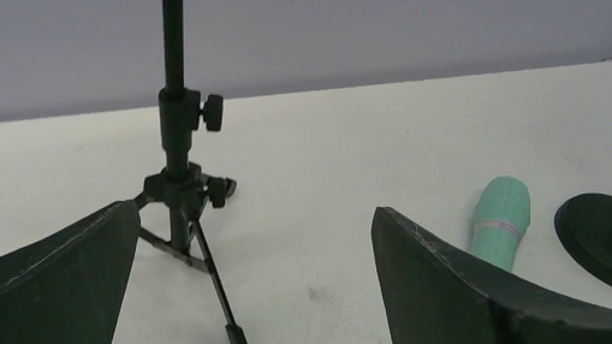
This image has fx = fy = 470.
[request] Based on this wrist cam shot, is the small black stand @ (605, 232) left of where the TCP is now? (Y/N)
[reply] N
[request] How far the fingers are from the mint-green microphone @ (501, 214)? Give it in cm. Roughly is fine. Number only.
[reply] 32
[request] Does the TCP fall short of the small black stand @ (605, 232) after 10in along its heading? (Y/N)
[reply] N
